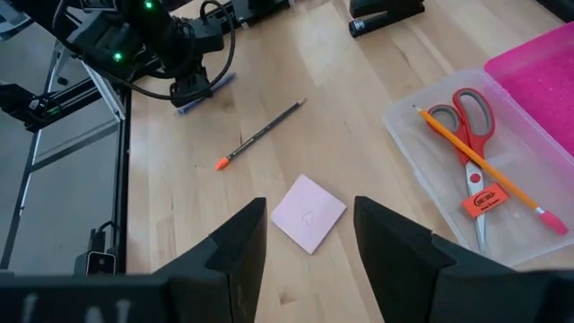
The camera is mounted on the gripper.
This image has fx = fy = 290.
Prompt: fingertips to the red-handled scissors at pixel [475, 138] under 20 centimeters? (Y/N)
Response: N.

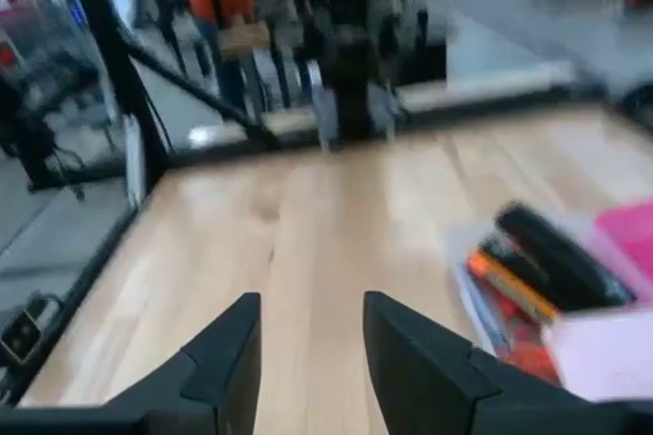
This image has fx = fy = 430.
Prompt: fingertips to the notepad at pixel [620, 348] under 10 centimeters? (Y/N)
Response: N.

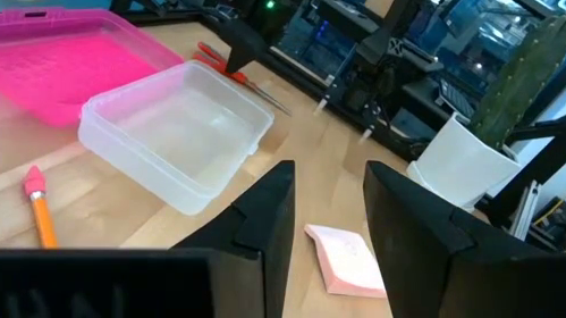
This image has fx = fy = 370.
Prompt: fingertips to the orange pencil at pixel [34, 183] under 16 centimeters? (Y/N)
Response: N.

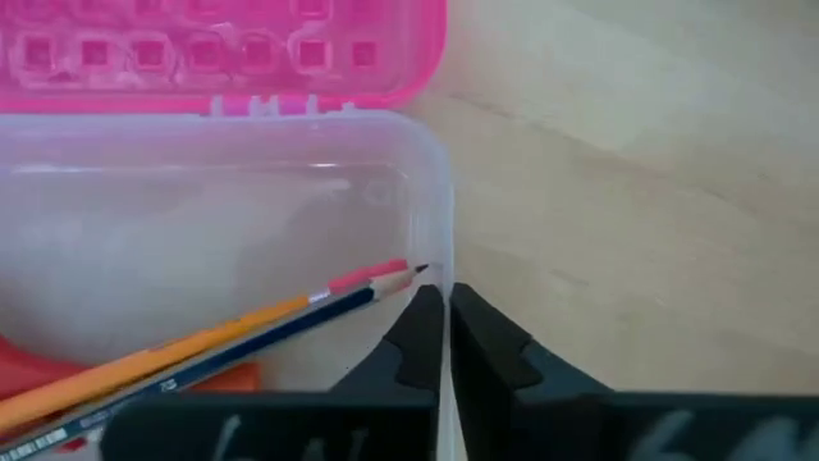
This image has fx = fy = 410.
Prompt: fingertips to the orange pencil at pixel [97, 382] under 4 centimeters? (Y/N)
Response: N.

